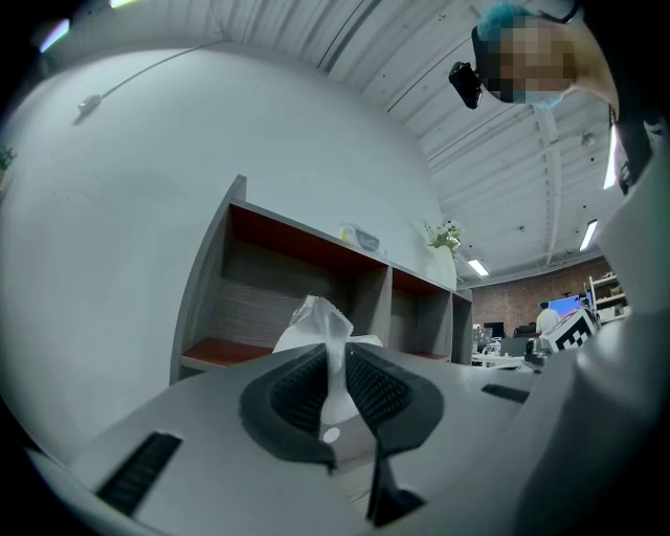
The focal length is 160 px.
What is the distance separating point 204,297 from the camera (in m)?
0.189

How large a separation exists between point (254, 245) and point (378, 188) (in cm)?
51.4

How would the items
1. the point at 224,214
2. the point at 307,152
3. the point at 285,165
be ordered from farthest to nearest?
the point at 307,152
the point at 285,165
the point at 224,214

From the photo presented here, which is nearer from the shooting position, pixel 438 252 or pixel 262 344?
pixel 262 344

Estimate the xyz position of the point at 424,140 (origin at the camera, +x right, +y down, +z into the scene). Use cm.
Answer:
(88.7, -127.3, 119.8)

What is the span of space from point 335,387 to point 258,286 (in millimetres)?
257

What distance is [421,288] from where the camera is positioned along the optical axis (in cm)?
43.7

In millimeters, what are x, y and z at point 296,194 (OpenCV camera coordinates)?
(-103, -197, 390)

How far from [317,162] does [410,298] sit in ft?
1.834

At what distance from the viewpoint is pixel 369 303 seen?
330 mm

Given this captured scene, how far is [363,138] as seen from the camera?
2.110 feet

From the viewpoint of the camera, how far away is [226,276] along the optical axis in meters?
0.269

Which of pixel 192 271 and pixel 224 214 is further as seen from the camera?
pixel 224 214

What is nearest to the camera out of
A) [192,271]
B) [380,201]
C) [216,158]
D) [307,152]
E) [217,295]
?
[192,271]

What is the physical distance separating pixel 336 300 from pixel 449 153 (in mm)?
1954

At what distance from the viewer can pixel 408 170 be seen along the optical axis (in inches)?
31.77

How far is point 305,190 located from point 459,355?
0.857 metres

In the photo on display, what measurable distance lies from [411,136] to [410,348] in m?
1.679

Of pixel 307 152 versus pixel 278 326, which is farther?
pixel 307 152

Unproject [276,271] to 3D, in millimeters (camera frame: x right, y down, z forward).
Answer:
(-124, 8, 323)

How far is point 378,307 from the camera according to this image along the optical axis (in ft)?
0.994

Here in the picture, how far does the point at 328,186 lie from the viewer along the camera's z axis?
45.1 cm

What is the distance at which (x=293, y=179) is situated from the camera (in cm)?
39.5
